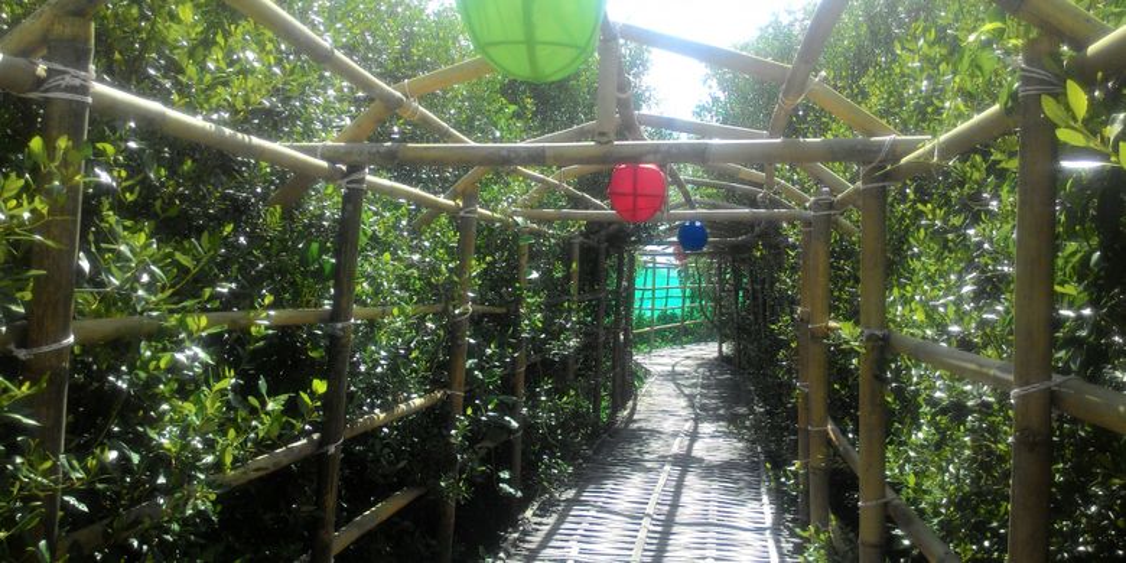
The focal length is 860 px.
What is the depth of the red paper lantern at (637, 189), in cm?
419.9
